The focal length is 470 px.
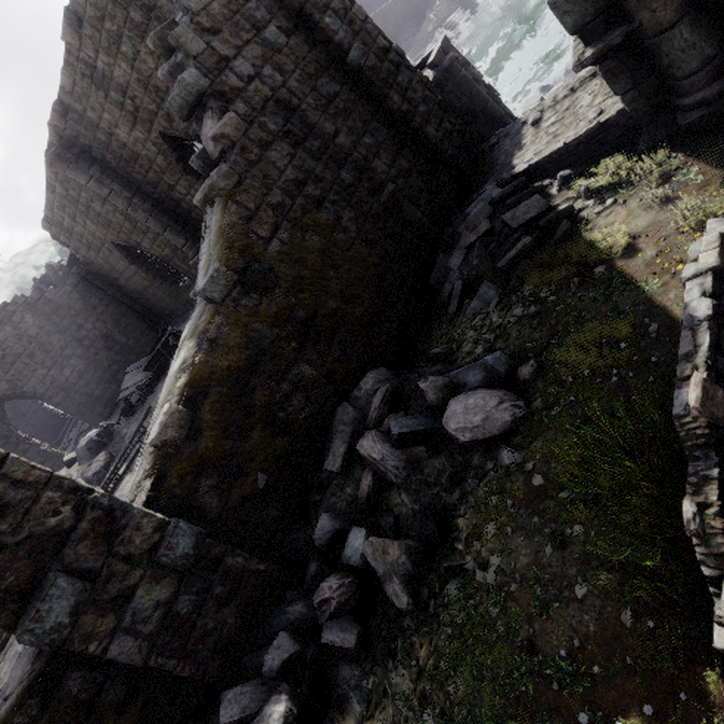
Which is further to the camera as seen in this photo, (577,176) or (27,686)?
(577,176)

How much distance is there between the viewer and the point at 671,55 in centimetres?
582

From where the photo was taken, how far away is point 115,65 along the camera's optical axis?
11041 mm

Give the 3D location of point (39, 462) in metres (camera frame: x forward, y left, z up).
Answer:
(21.50, 14.10, -4.27)

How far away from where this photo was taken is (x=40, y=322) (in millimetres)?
22164

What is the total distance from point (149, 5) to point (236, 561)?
35.5 feet

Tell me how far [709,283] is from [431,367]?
4.18 meters

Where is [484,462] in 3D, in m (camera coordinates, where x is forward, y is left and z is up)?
(5.49, -1.41, -1.12)

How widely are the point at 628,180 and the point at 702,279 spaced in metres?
4.16

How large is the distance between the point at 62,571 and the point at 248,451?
7.49 ft

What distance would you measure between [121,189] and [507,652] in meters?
16.3

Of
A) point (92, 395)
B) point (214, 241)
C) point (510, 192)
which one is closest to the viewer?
point (214, 241)

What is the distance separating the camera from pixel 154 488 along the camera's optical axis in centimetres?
581

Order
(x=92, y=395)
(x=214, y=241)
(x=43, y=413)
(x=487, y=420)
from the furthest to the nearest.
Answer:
1. (x=43, y=413)
2. (x=92, y=395)
3. (x=214, y=241)
4. (x=487, y=420)

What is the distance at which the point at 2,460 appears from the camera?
15.6 ft

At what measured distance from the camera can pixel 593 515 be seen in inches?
162

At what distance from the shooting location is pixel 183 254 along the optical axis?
18281 millimetres

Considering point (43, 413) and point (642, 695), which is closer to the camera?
point (642, 695)

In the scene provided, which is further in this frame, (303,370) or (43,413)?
(43,413)

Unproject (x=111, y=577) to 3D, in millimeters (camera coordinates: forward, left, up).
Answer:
(5191, 2592, -2202)

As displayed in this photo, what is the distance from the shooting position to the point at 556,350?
5532mm

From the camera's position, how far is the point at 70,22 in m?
10.3

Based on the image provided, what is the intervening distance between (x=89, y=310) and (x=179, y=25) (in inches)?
775
